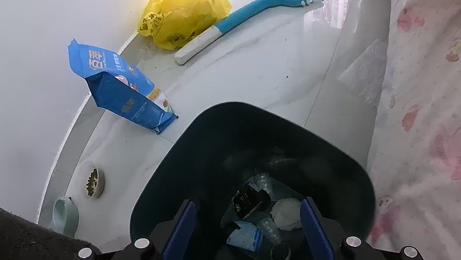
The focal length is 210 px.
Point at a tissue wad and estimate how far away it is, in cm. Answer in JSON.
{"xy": [284, 213], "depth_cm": 41.0}
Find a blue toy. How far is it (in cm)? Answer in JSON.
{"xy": [258, 10], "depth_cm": 67.2}
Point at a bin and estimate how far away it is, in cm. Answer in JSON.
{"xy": [214, 128], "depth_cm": 25.5}
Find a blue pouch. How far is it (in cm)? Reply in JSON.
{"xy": [119, 84], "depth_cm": 37.6}
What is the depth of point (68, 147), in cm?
57.1
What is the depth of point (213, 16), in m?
0.62
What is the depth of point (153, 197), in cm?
22.5
